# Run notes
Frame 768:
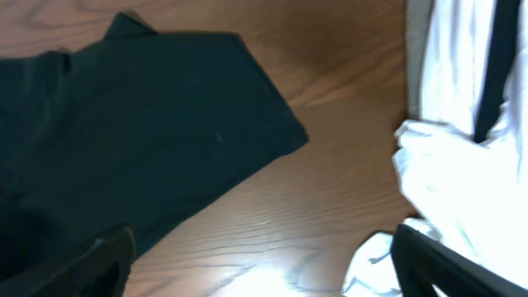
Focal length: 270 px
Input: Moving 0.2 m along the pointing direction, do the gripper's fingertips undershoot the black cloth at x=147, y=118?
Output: yep
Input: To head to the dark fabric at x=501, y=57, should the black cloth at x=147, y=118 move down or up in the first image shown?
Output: up
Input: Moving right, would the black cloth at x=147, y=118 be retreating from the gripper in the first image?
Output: nope
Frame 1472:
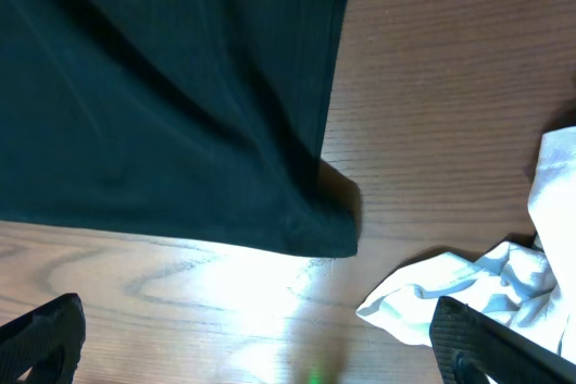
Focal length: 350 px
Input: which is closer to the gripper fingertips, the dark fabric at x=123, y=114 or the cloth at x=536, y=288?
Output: the dark fabric
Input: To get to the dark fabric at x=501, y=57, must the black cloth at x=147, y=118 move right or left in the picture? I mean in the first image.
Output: right
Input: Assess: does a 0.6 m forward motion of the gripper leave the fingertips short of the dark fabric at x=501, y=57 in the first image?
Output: nope
